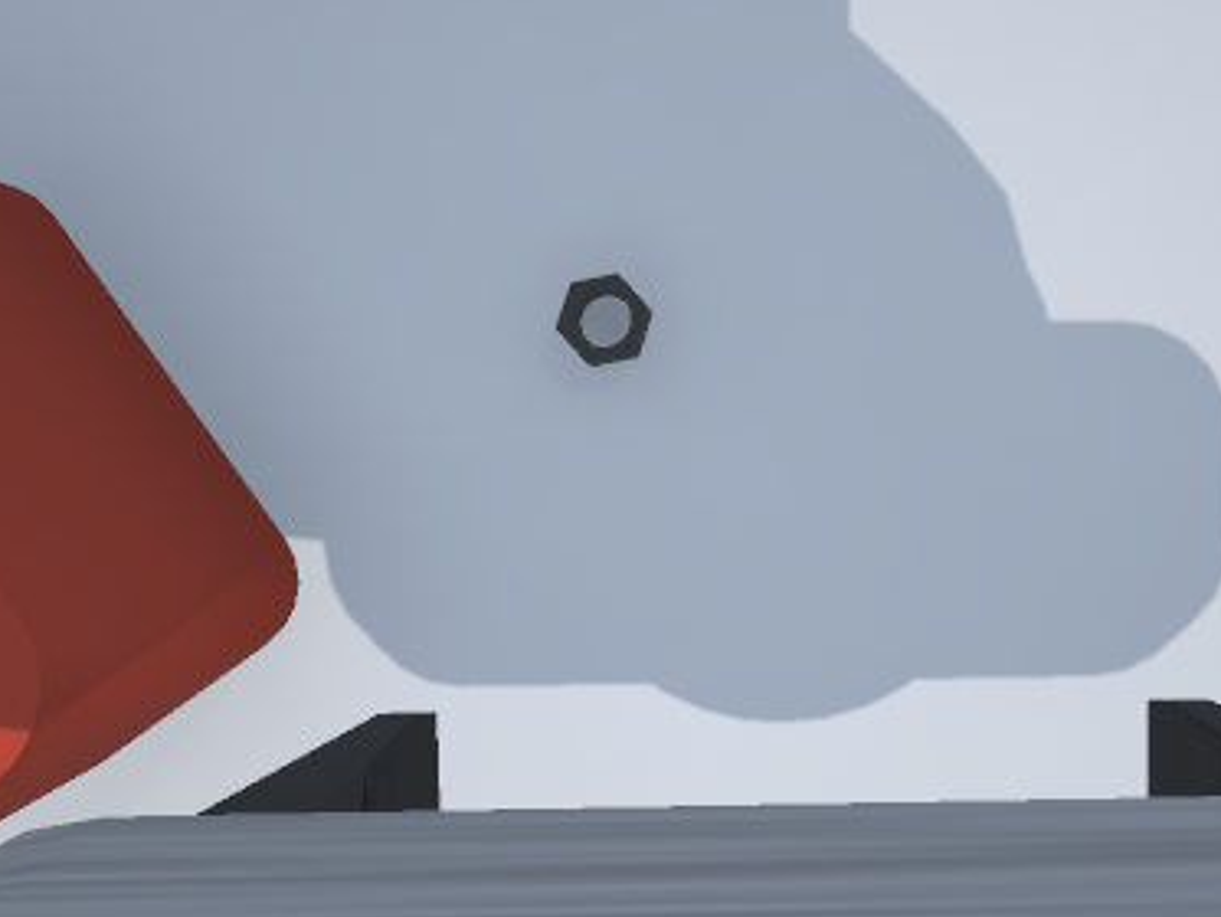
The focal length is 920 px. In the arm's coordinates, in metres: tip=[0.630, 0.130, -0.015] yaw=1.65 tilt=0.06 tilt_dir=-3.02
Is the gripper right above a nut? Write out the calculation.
Nut: pixel (577, 309)
Where the gripper would land: (767, 645)
Error right in the picture ~ -0.036 m
Error up in the picture ~ 0.067 m
Picture right, in the arm's axes = (cos(yaw), sin(yaw)) = (cos(1.65), sin(1.65)) = (-0.079, 0.997)
Picture up, in the arm's axes = (-sin(yaw), cos(yaw)) = (-0.997, -0.079)
Move = error right * picture right + error up * picture up = -0.036 * (-0.079, 0.997) + 0.067 * (-0.997, -0.079) = (-0.064, -0.041) m
New position = tip + move = (0.630, 0.130) + (-0.064, -0.041) = (0.566, 0.089) m
Distance to move = sqrt((-0.064)**2 + (-0.041)**2) = 0.076 m
Lined up (within 0.02 m)? 0.076 >= 0.02, so no
